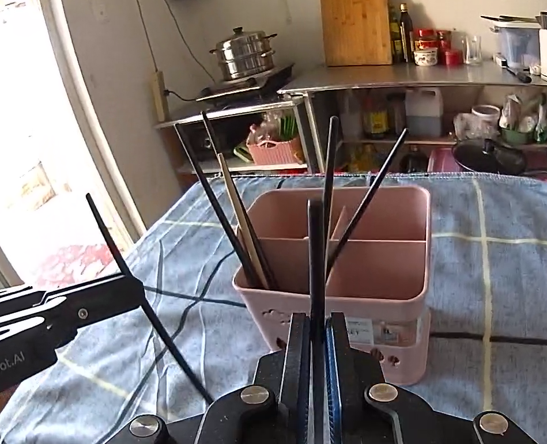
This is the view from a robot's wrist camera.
how far away is the point at (349, 103) from the camera in this shot
Approximately 1.47 m
Is it the point at (201, 289) or the point at (165, 164) that's farther from the camera?
The point at (165, 164)
How far is the point at (510, 231) from me, looking through this camera?
Approximately 0.37 m
Between the point at (118, 94) and the point at (349, 103), how far is it?
Approximately 1.01 m
From where this photo was taken, how far away is the point at (293, 393)?
Approximately 0.08 m
How far does the point at (293, 393) sit from the point at (165, 164)?
Approximately 1.68 m
